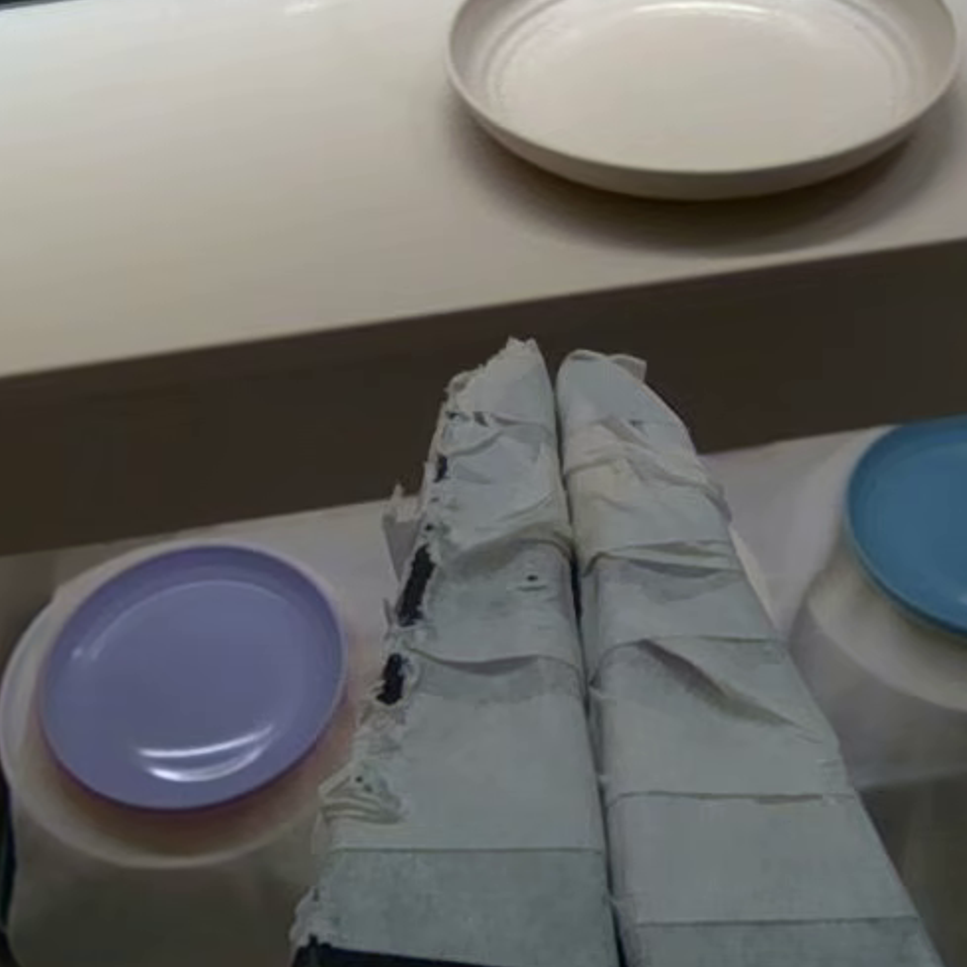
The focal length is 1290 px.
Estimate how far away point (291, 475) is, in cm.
48.8
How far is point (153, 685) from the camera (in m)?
0.849
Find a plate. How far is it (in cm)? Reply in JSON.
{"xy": [701, 50], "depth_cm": 54.6}
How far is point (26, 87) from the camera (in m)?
0.571
